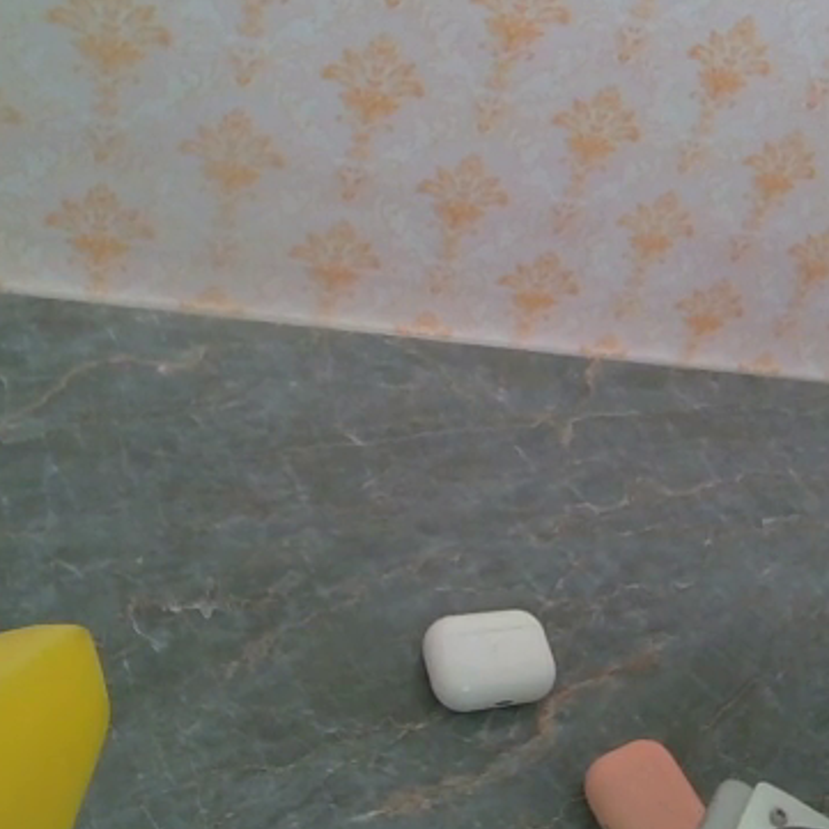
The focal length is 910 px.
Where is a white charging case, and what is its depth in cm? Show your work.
Pixel: (490, 657)
Edges: (427, 668), (550, 651)
Size in the image = √((550 − 427)² + (668 − 651)²) = 124 px
Real size ≈ 5.8 cm
Depth = focal length × real size ÷ size in the image = 910 × 5.8 ÷ 124 = 42.6 cm
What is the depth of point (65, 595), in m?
0.391
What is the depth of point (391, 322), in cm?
63.2
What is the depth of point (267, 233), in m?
0.572
